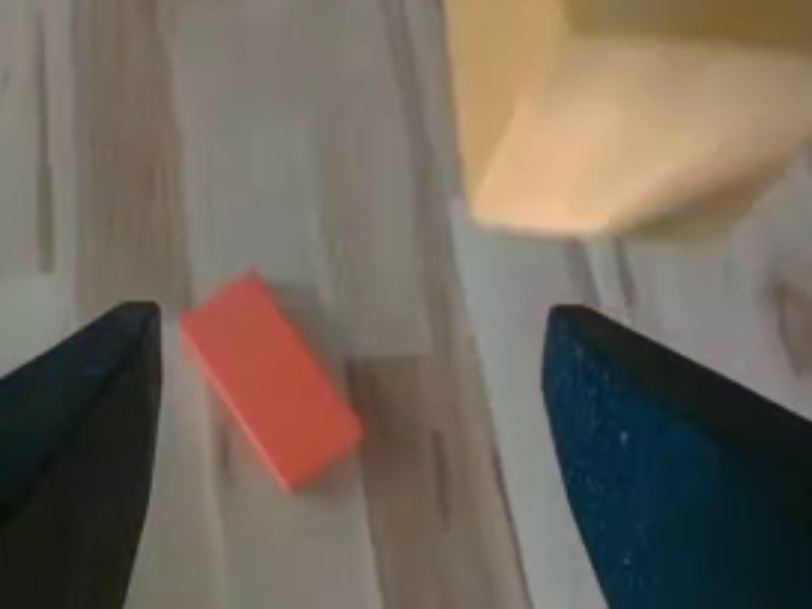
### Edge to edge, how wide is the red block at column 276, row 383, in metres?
About 0.033 m.

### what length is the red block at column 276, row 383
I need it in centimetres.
About 6.3 cm.

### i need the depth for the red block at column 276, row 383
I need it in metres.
About 0.288 m.

